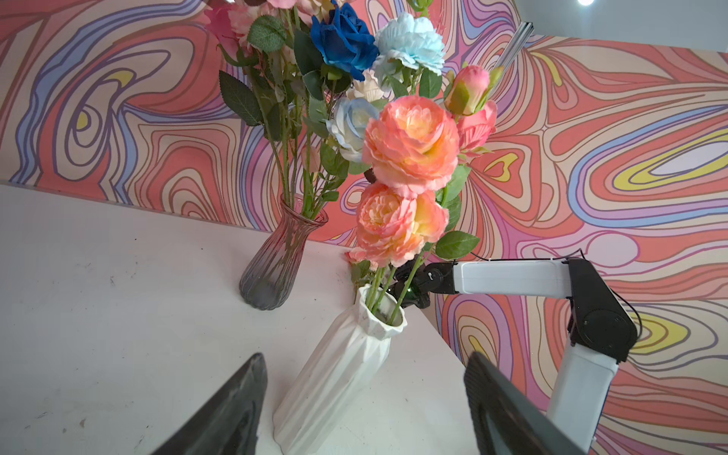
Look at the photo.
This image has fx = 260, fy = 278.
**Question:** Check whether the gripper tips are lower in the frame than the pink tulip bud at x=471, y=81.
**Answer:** Yes

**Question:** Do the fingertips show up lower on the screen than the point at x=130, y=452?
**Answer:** No

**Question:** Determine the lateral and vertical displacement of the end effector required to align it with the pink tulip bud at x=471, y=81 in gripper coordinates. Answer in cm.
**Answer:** 7 centimeters to the right / 9 centimeters up

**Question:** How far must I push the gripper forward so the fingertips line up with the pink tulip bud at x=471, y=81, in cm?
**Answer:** Around 13 centimeters

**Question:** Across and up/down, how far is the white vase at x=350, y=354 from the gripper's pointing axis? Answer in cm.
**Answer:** 2 centimeters to the left / 17 centimeters down

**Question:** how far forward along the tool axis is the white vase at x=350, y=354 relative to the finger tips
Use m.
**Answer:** Around 0.14 meters

